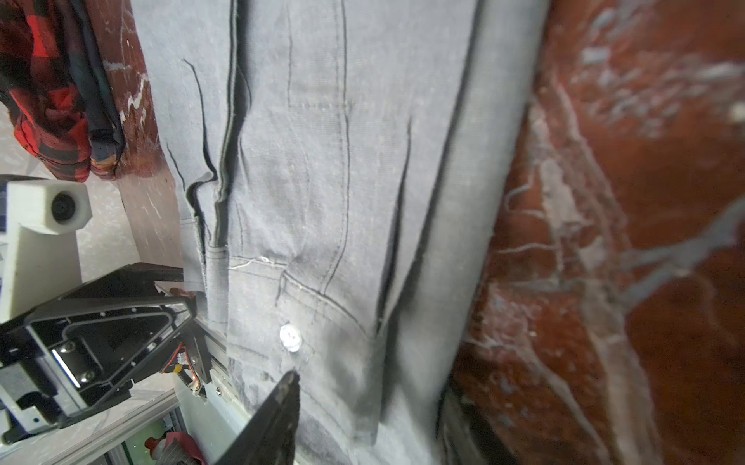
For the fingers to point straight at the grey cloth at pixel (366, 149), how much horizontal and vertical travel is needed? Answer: 0.2 cm to the right and 7.3 cm up.
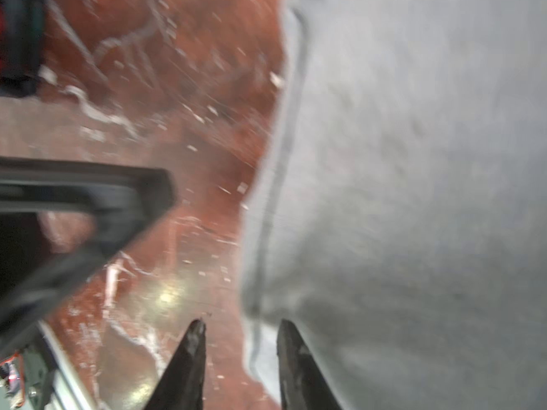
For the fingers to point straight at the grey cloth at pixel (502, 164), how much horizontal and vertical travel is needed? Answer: 8.1 cm to the right and 5.1 cm up.
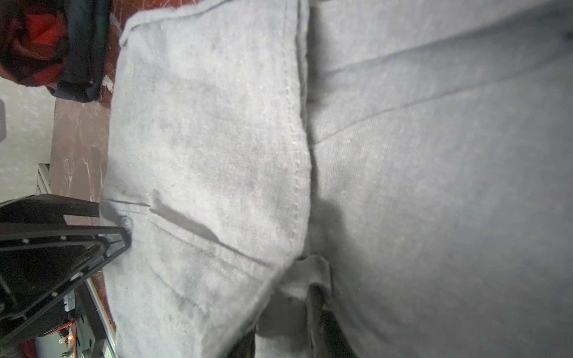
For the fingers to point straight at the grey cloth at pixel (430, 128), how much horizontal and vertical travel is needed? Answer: 4.9 cm to the right and 7.3 cm up.
